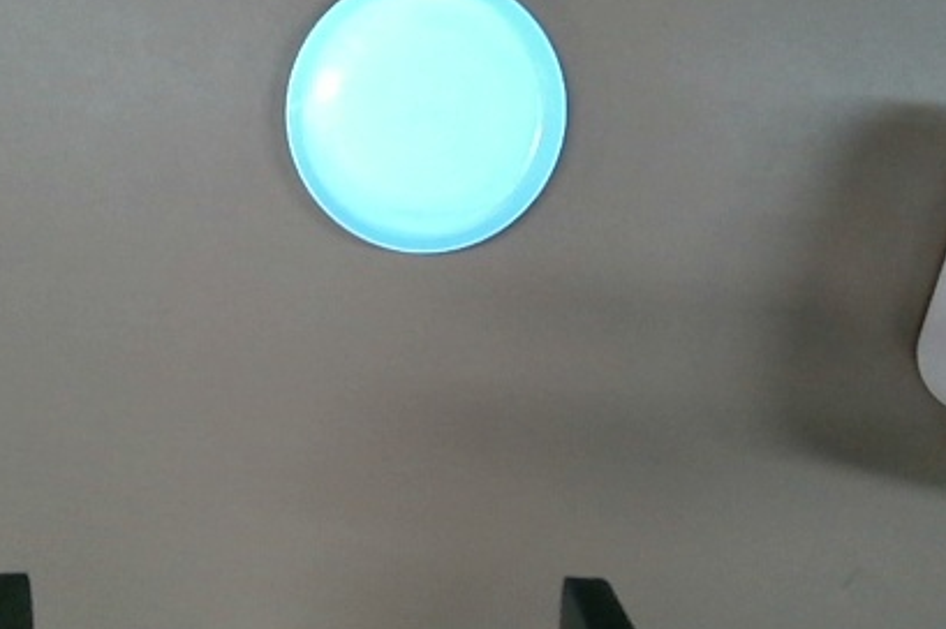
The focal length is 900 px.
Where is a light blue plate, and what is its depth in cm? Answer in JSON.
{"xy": [424, 84], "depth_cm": 60.4}
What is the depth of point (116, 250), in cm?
63.5
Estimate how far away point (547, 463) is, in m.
0.647
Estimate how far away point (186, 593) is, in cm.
67.2
